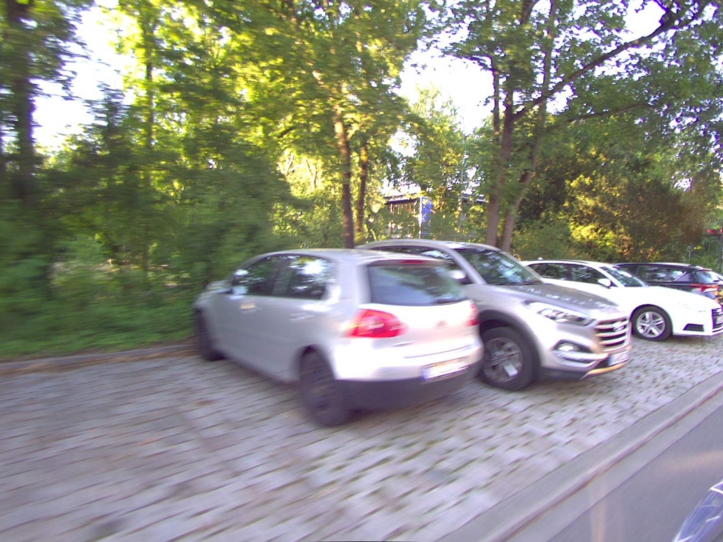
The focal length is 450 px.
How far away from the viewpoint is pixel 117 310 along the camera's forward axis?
20.1 feet

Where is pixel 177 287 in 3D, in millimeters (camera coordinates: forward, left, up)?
(7363, 3012, -266)

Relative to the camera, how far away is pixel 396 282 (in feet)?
14.2

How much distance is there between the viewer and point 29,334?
566cm

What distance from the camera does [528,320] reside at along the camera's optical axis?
4.82 meters

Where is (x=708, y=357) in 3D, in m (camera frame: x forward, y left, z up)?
(7.00, -5.44, -1.30)

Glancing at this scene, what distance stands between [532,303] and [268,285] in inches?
111

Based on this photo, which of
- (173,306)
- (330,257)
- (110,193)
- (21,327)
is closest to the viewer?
(330,257)

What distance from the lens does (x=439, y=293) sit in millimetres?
3976

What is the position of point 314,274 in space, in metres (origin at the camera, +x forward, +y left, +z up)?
(4.50, 0.47, -0.04)

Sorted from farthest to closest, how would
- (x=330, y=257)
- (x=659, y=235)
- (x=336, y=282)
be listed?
(x=659, y=235) > (x=330, y=257) > (x=336, y=282)

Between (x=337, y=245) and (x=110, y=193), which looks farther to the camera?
(x=110, y=193)

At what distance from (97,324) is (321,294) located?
12.9 feet

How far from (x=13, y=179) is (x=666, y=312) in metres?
12.3

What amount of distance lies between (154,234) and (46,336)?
132 inches

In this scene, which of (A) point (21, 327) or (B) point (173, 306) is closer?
(A) point (21, 327)

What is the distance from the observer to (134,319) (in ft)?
20.5

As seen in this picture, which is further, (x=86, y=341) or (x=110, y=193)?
(x=110, y=193)

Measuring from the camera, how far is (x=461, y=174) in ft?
100

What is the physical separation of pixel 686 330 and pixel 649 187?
13.0 m

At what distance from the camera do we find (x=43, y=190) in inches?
297

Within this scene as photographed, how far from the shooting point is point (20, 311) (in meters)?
7.04

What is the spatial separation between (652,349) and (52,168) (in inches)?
424
